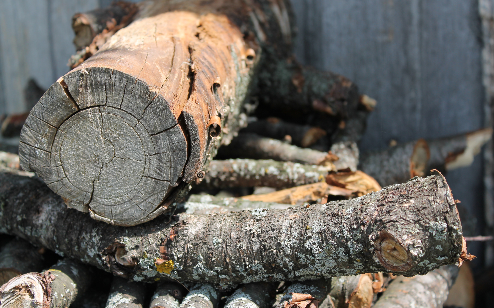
Q: Which one is more distant from the lens: the log butt end at column 105, row 146 or pixel column 367, row 29?
[A] the log butt end at column 105, row 146
[B] pixel column 367, row 29
A: B
Q: Which one is more distant from the lens: pixel column 97, row 199 or the cut end of log at column 419, row 158?
[A] pixel column 97, row 199
[B] the cut end of log at column 419, row 158
A: B
Q: Which one is more distant from the lens: pixel column 492, row 38 or pixel column 142, row 194?
[A] pixel column 492, row 38
[B] pixel column 142, row 194
A: A
Q: Please give distance of the cut end of log at column 419, row 158 from the log butt end at column 105, row 146.
[A] 111.1 cm
[B] 57.6 cm
A: B
Q: Measure the straight-line distance from pixel column 492, row 38 to pixel column 367, row 29.
[A] 16.4 cm
[B] 24.4 cm
A: B
